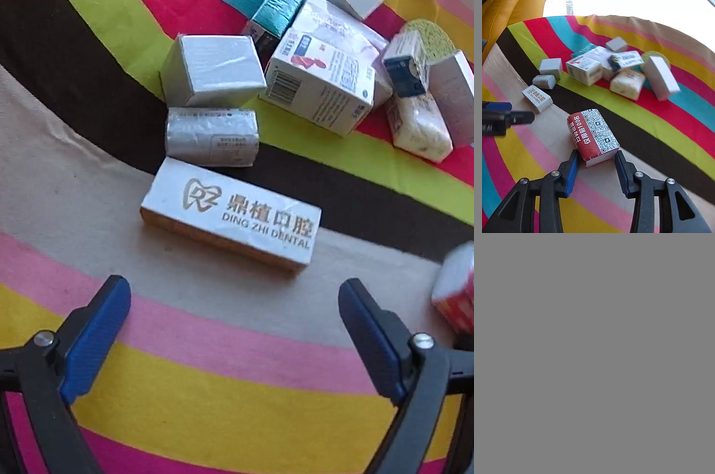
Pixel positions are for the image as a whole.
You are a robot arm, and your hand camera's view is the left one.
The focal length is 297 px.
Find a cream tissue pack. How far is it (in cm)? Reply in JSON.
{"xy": [418, 123], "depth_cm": 18.5}
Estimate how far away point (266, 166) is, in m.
0.161
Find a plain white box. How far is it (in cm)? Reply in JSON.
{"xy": [461, 100], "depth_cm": 19.9}
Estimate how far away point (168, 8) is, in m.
0.165
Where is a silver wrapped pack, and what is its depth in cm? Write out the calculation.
Pixel: (211, 136)
Edges: (165, 137), (259, 138)
Apparent size = √((259 − 165)² + (138 − 137)²) = 94 px
Actual size ≈ 4.5 cm
Depth = focal length × actual size ÷ apparent size = 297 × 4.5 ÷ 94 = 14.2 cm
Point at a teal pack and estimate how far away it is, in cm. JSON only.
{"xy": [276, 7], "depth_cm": 18.1}
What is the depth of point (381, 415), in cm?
10.6
